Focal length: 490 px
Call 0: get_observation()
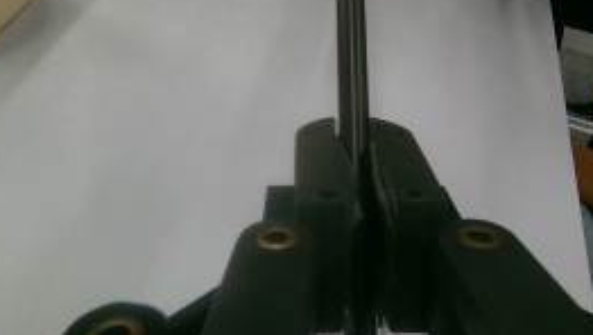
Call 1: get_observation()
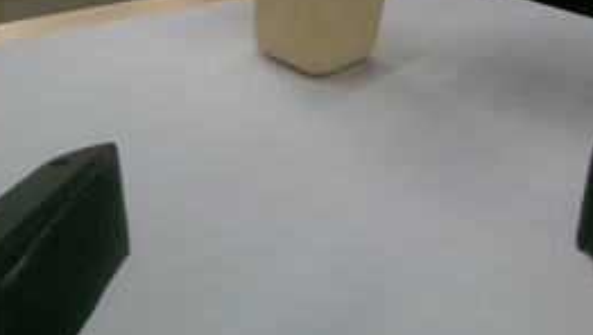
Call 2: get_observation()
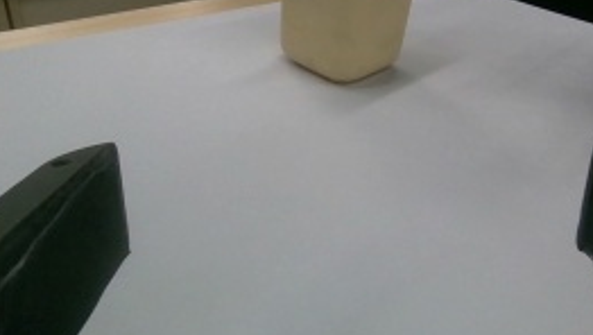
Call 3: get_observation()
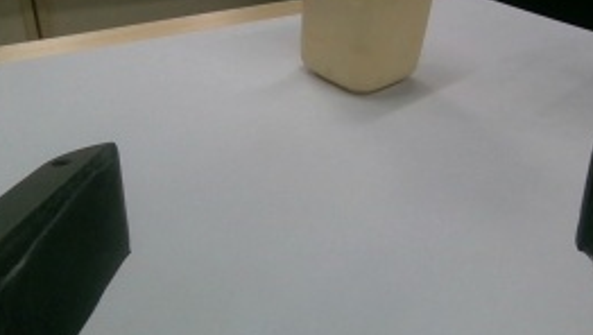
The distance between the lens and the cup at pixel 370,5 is 34.0 centimetres.
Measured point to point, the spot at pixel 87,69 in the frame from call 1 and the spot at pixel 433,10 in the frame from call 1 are 36.5 centimetres apart.
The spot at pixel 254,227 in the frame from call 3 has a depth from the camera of 25.4 centimetres.
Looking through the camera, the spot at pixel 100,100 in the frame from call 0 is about 23.2 centimetres away.
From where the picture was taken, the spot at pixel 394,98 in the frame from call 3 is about 38.8 centimetres away.
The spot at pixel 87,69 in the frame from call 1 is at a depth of 35.6 centimetres.
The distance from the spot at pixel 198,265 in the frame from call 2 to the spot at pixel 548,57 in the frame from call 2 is 40.6 centimetres.
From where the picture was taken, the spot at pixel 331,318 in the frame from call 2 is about 20.6 centimetres away.
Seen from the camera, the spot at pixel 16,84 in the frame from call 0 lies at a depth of 22.8 centimetres.
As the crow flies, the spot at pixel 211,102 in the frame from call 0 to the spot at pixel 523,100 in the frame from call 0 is 18.5 centimetres.
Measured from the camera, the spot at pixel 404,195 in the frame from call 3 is 28.6 centimetres away.
